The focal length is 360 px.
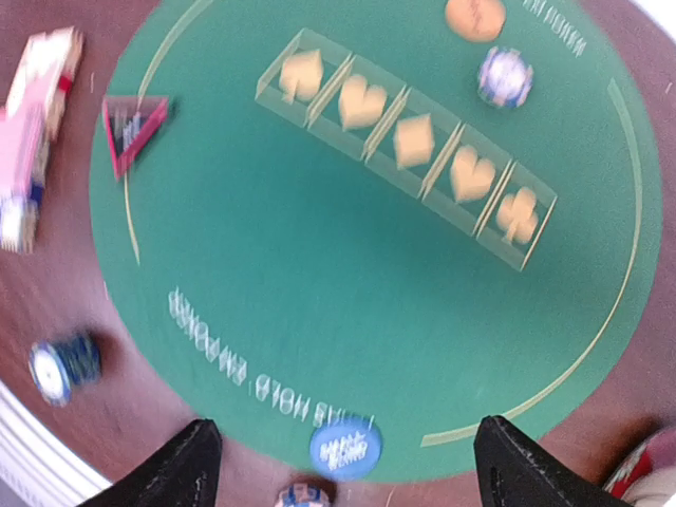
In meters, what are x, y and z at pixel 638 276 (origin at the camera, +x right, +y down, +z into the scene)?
(0.251, 0.021, 0.233)

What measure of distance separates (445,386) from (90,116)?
337 mm

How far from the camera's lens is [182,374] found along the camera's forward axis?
219mm

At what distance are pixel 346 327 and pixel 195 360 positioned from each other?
10.5 centimetres

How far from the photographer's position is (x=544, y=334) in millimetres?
228

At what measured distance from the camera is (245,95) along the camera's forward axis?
0.225 m

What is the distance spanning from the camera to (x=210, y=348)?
221 millimetres

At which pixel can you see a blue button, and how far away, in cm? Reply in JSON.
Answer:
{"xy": [345, 448], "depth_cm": 21.8}

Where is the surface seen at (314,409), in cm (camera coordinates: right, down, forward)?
(-1.9, 10.5, 22.2)

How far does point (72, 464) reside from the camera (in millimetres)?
214

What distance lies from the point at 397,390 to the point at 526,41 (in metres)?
0.289

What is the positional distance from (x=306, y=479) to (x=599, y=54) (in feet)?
1.426

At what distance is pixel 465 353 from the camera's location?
0.742ft

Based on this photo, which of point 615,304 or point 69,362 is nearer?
point 69,362

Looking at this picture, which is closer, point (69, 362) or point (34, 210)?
point (69, 362)

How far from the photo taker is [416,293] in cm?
22.6

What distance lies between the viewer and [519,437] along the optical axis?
0.241ft
